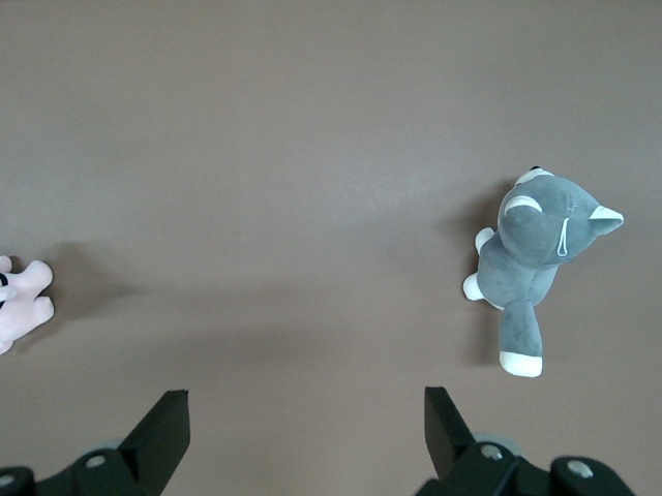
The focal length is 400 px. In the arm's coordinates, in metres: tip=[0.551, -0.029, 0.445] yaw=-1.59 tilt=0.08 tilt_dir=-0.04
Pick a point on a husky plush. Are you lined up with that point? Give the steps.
Husky plush: pixel (550, 219)
Where the gripper would land: (323, 277)
Offset right in the picture ≈ 0.271 m
Offset up in the picture ≈ 0.080 m
Picture right, in the arm's axes = (cos(yaw), sin(yaw)) = (cos(-1.59), sin(-1.59)) = (-0.019, -1.000)
Picture up, in the arm's axes = (-sin(yaw), cos(yaw)) = (1.000, -0.019)
Move = offset right * picture right + offset up * picture up = 0.271 * (-0.019, -1.000) + 0.080 * (1.000, -0.019) = (0.075, -0.273) m
New position = tip + move = (0.551, -0.029) + (0.075, -0.273) = (0.626, -0.302) m
Distance to move = sqrt(0.075^2 + (-0.273)^2) = 0.283 m
Lined up (within 0.02 m)? 0.283 >= 0.02, so no
